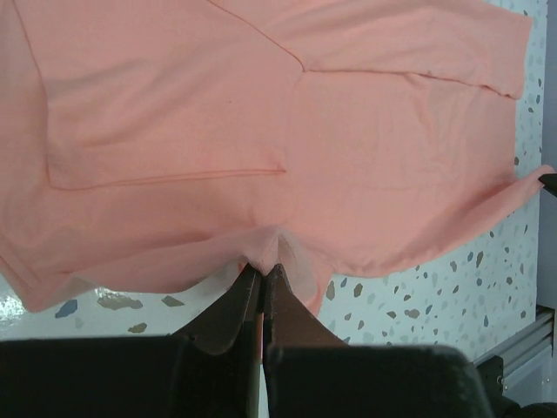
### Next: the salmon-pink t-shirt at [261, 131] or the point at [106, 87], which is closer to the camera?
The point at [106, 87]

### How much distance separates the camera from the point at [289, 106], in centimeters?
31.1cm

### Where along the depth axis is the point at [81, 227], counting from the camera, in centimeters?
23.4cm

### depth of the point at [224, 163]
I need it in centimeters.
28.4cm

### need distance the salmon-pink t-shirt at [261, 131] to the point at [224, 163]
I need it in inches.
1.8in

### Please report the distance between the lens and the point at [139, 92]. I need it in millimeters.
245mm

